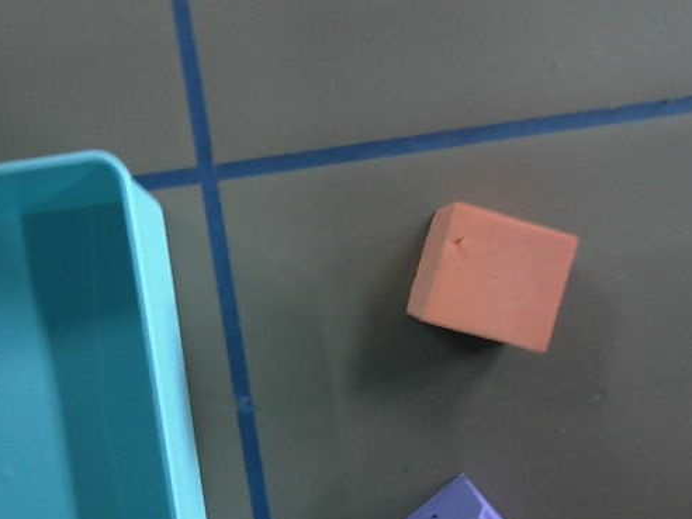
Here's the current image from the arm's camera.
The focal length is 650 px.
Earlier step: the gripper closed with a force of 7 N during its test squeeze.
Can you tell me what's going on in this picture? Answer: A close view from above shows an orange-pink block on a grey surface crossed by blue lines, with part of a teal container on the left and the corner of a purple object at the bottom.
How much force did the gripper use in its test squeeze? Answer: 7 N
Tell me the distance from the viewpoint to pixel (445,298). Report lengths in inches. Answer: Its depth is about 12.7 in.
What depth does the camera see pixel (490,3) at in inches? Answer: 15.2 in from the camera.
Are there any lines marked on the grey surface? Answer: Yes, blue strips cross each other on it, forming a grid-like pattern.
